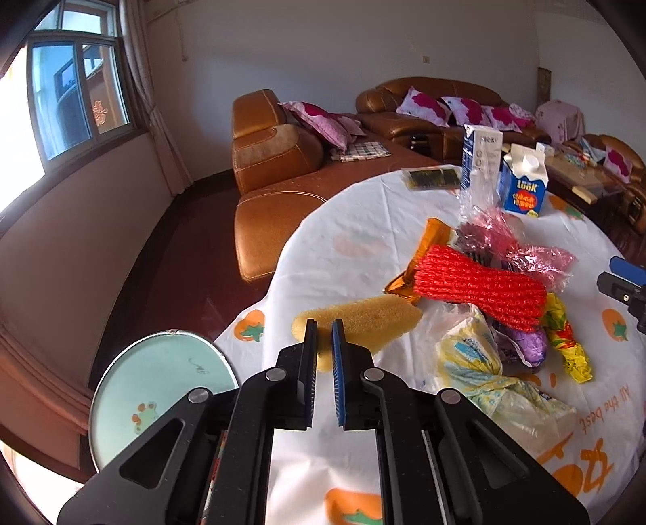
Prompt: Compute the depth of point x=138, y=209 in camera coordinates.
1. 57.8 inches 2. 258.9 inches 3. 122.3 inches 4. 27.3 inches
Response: 1

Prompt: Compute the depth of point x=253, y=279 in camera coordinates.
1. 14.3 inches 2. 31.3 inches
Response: 2

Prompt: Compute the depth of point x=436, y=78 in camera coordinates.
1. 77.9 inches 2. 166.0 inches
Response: 1

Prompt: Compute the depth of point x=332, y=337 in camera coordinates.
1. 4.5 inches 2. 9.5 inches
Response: 1

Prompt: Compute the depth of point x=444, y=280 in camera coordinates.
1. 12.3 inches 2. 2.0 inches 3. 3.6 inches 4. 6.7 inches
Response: 4

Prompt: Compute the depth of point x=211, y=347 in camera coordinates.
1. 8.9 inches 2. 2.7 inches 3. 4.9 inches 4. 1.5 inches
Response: 1

